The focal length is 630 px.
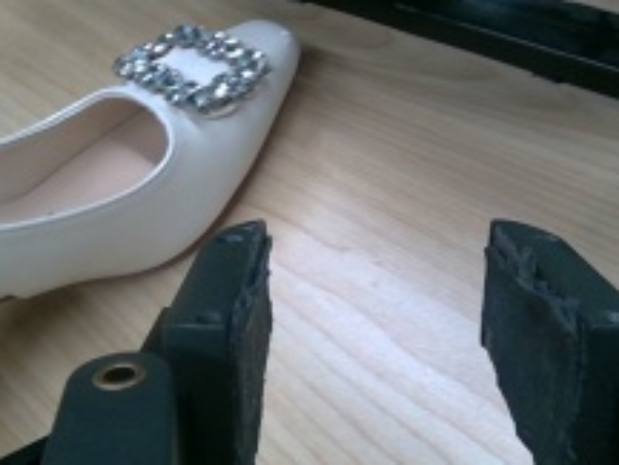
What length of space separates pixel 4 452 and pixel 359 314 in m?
0.130

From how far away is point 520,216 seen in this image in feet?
0.680

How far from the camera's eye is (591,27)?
227 mm

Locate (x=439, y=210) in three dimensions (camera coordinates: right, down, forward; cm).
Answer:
(4.6, -0.7, 21.7)

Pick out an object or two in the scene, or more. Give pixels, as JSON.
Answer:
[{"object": "shoe", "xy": [78, 202]}]

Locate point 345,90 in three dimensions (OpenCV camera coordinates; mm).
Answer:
(15, -59, 261)

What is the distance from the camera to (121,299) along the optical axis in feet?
0.768

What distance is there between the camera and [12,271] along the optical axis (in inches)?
7.54

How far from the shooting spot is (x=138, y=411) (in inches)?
2.54

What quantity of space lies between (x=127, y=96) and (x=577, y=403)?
194 millimetres

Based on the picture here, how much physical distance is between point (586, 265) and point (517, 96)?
164mm

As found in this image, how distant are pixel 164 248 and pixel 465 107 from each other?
0.408 ft

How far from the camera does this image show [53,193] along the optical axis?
0.838ft

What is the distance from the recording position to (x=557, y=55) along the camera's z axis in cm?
22.7

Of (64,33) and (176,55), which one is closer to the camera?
(176,55)

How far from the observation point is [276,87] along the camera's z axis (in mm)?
238

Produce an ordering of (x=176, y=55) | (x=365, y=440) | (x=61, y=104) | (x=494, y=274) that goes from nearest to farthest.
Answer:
(x=494, y=274)
(x=365, y=440)
(x=176, y=55)
(x=61, y=104)

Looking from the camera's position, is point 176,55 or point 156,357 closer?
point 156,357
